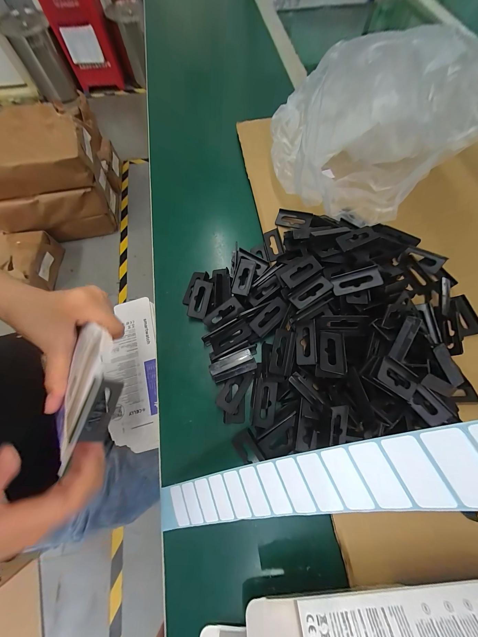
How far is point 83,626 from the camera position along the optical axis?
27.34 inches

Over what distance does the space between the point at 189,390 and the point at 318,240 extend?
0.228 m

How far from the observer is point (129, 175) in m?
1.540

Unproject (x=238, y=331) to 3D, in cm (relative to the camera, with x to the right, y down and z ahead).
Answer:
(-0.1, 1.5, 24.5)

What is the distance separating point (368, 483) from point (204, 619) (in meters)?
0.201

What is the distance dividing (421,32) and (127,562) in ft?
4.450

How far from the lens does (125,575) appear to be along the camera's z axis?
0.735m

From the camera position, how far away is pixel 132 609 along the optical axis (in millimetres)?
712

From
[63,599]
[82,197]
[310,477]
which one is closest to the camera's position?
[310,477]

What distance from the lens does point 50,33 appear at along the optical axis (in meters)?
1.601

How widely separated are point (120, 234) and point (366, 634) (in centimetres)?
155.3

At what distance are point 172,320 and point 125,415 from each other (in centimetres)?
19.1

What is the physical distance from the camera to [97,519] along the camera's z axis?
0.333 metres

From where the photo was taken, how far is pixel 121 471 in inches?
13.66

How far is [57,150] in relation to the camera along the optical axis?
2.980ft

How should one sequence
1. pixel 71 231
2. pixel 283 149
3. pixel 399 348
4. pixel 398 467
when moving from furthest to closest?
pixel 71 231 → pixel 283 149 → pixel 399 348 → pixel 398 467

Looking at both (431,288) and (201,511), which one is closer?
(201,511)

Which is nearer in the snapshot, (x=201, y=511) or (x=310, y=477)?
(x=310, y=477)

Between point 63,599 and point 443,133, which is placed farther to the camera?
point 63,599

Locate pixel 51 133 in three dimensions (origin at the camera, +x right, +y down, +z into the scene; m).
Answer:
(-0.792, -0.780, 0.918)

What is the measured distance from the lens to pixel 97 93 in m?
1.829

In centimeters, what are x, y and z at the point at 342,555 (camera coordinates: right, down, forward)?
(8.9, 20.4, 18.7)

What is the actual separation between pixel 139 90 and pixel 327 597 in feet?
9.437
